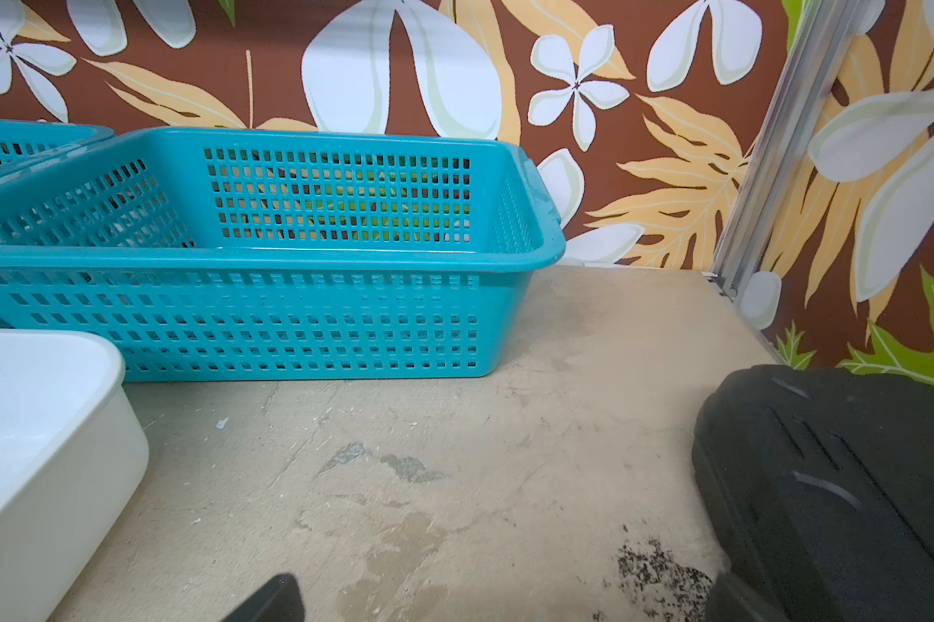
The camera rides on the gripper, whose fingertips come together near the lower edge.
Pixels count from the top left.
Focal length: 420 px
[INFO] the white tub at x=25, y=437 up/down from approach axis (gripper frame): Down 5cm.
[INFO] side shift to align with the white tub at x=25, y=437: Left 26cm.
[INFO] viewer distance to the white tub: 23cm.
